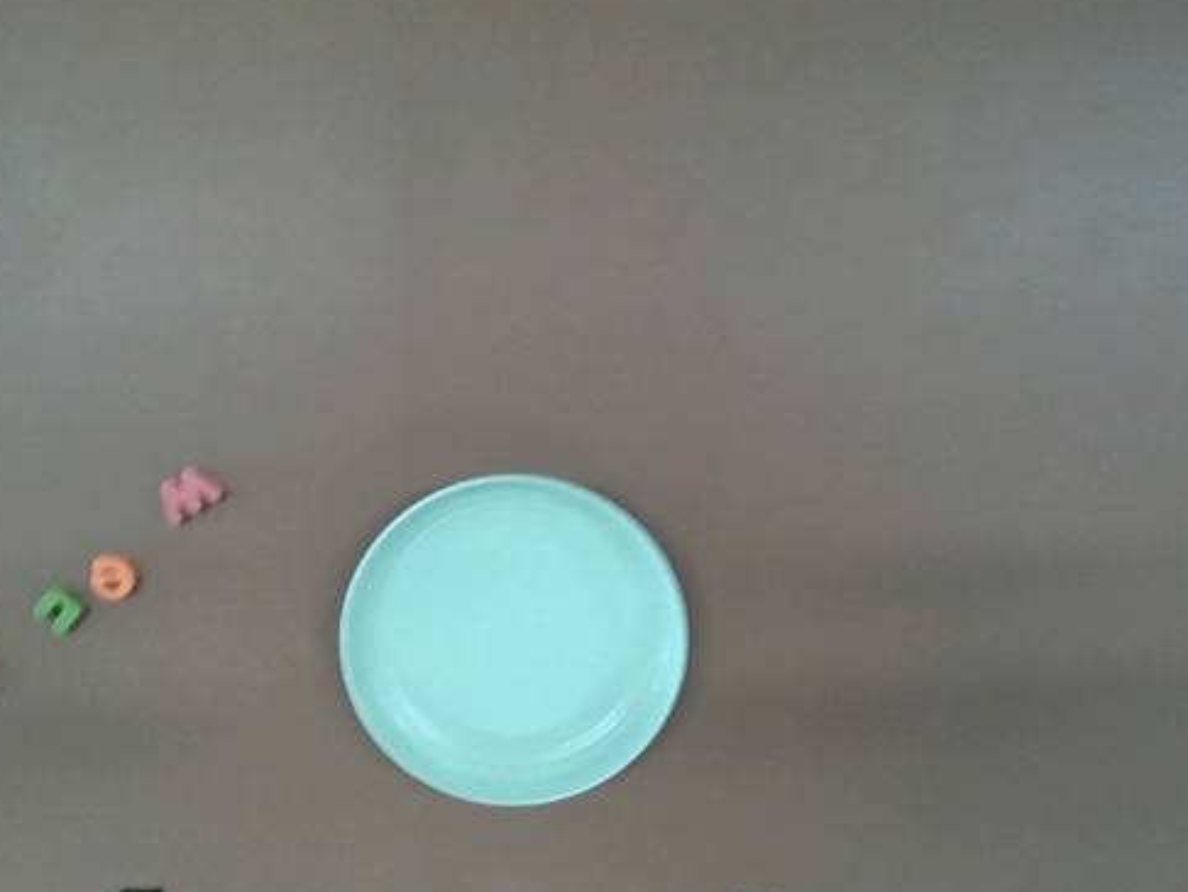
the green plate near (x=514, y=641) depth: 56.2 cm
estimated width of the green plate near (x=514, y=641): 20.1 cm
